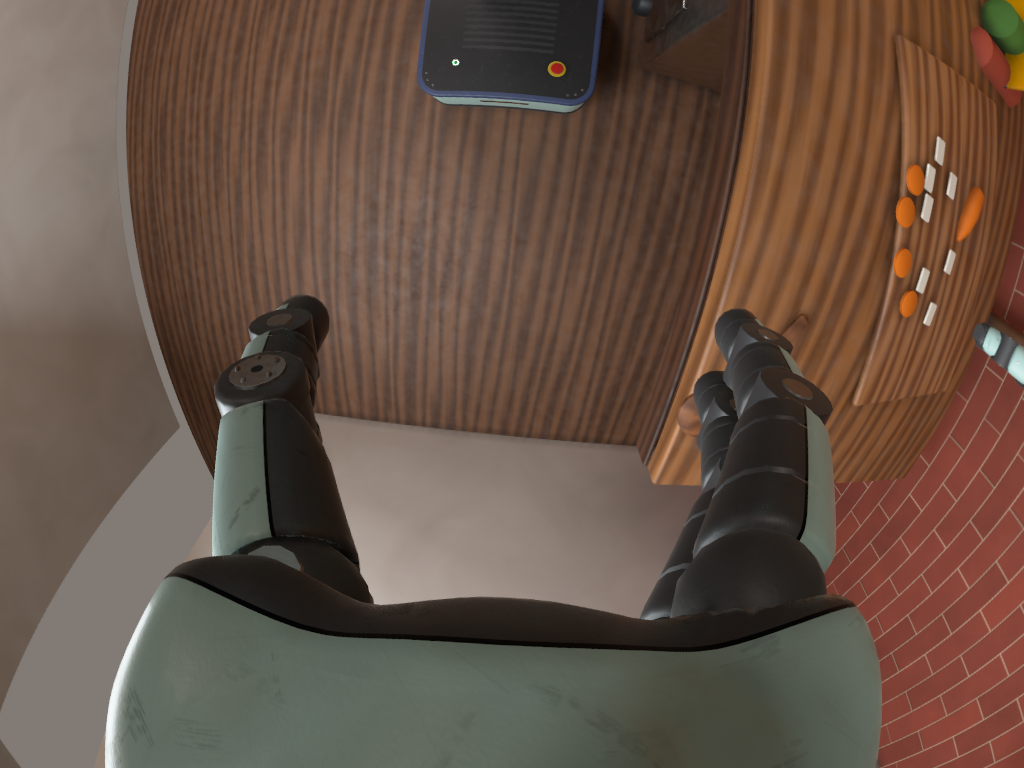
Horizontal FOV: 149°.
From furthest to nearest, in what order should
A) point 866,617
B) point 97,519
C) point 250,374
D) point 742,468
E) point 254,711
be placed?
point 97,519 > point 866,617 > point 250,374 > point 742,468 > point 254,711

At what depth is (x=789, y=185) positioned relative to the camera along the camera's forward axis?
1.259 feet

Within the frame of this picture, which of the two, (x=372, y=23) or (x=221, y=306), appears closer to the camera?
(x=372, y=23)

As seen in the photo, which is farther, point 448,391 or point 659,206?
point 448,391

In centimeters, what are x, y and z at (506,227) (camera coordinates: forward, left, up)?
(128.9, 1.9, 54.4)

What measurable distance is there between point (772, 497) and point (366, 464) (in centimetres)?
163.3

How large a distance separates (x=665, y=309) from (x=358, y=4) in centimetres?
164.0

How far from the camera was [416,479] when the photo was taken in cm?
148.6

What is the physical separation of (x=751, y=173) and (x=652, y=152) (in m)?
0.908

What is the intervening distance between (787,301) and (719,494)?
1.869 feet

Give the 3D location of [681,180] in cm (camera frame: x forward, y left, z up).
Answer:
(115.6, -59.4, 71.3)

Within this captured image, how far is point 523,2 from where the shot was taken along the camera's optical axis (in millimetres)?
687

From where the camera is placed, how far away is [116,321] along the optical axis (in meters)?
1.291

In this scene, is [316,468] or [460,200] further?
[460,200]

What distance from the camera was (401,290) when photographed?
1.424 m

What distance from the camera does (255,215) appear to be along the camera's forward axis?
4.092 feet

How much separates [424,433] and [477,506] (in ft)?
1.569

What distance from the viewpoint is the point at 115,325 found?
128.7 cm

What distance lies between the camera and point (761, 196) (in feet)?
1.307

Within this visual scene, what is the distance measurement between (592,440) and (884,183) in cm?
155.0

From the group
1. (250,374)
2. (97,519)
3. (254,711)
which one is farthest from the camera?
(97,519)

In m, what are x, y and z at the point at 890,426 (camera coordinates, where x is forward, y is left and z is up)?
(0.588, -0.857, -0.096)

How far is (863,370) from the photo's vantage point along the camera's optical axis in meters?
0.514
